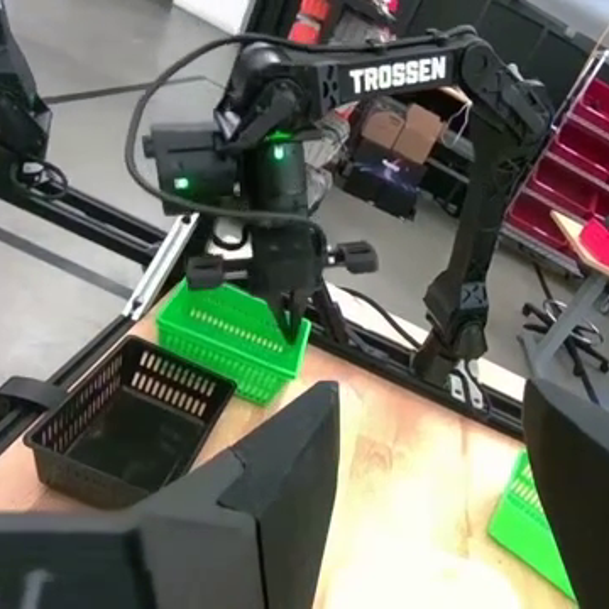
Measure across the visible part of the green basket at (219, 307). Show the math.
Physical span ≈ 15.0 cm
Edge pixels: (164, 308), (299, 370)
Span in the image = sqrt((299 - 164)^2 + (370 - 308)^2) = 149 px
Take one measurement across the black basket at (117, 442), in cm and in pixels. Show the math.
Physical span ≈ 14.8 cm
Edge pixels: (80, 500), (165, 352)
Span in the image = sqrt((165 - 80)^2 + (500 - 352)^2) = 171 px
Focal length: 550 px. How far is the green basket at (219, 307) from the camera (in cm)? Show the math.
Distance = focal length * physical span / span in the image = 550 * 15.0 / 149 = 55.4 cm
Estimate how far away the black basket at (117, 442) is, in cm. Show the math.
Distance = focal length * physical span / span in the image = 550 * 14.8 / 171 = 47.6 cm
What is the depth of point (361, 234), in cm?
330.3
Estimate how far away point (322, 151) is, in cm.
261.5
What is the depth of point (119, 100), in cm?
333.0
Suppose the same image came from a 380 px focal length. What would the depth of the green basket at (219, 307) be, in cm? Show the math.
Distance = focal length * physical span / span in the image = 380 * 15.0 / 149 = 38.3 cm
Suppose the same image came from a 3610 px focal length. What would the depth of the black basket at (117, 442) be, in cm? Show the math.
Distance = focal length * physical span / span in the image = 3610 * 14.8 / 171 = 312.4 cm
